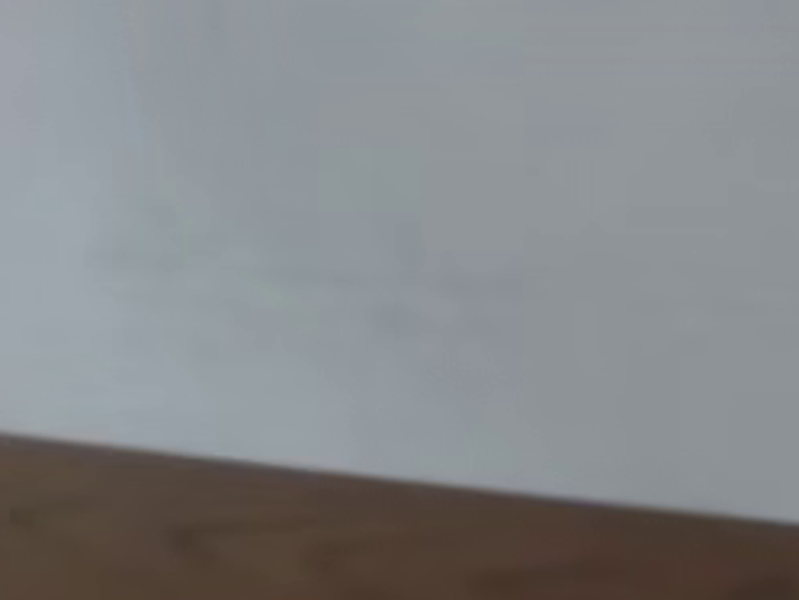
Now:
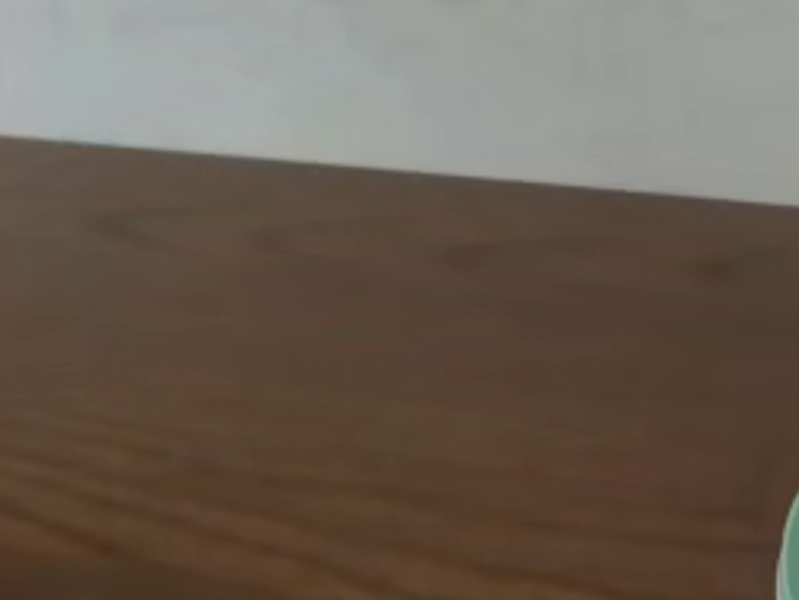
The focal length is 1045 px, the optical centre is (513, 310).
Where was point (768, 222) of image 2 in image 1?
[787, 543]
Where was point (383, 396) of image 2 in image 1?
out of view
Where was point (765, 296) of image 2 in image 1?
out of view
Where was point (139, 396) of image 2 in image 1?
out of view
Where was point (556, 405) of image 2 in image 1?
out of view
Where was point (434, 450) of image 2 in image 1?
out of view
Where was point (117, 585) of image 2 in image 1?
out of view
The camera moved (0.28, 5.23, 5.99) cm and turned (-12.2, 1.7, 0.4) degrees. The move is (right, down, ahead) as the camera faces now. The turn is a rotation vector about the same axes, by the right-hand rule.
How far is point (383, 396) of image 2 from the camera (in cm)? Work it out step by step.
Match in image 1: out of view, so can't triangulate
Estimated depth ≈ 43.0 cm
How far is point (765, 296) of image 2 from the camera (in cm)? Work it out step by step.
Match in image 1: out of view, so can't triangulate
Estimated depth ≈ 50.8 cm
